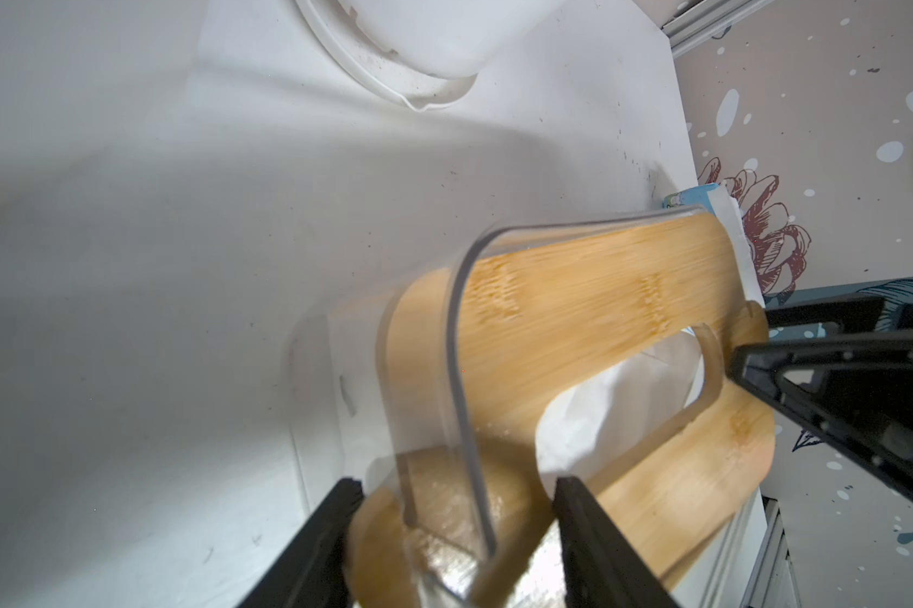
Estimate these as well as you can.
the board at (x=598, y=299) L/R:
right
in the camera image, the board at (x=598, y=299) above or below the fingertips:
above
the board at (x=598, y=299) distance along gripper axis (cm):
3
